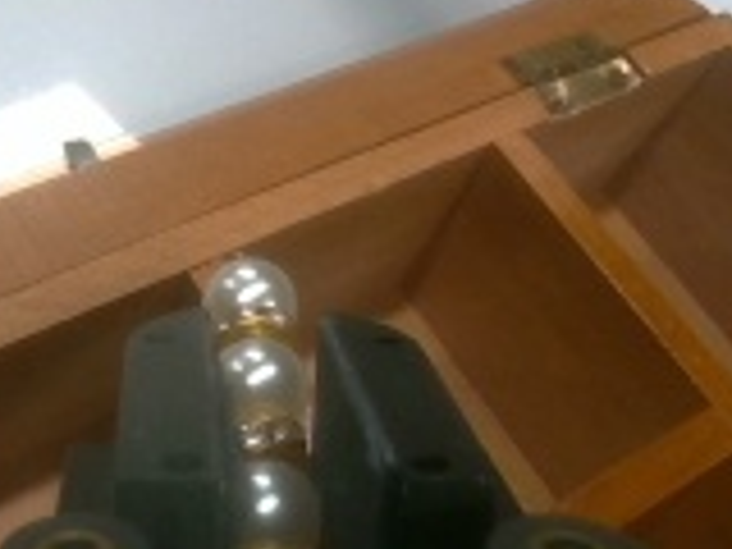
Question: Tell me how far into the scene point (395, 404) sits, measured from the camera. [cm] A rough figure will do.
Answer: about 9cm

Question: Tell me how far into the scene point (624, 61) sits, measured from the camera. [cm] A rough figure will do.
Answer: about 21cm

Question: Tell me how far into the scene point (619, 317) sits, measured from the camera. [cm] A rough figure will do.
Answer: about 17cm

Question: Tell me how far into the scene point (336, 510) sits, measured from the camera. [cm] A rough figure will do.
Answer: about 9cm

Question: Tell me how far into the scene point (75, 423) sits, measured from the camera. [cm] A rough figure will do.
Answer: about 16cm

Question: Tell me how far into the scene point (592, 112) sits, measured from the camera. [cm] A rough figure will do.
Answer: about 20cm

